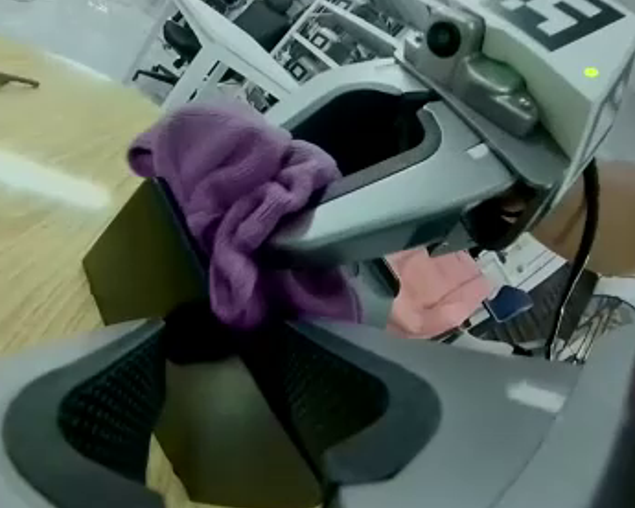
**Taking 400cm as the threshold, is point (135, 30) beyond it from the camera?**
No.

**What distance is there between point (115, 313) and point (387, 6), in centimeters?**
336.5cm.

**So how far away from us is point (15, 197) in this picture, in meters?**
0.097m.

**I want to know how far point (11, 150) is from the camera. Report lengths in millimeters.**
98mm.

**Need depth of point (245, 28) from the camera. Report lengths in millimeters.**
1567mm.

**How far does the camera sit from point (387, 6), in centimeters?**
224.5cm.

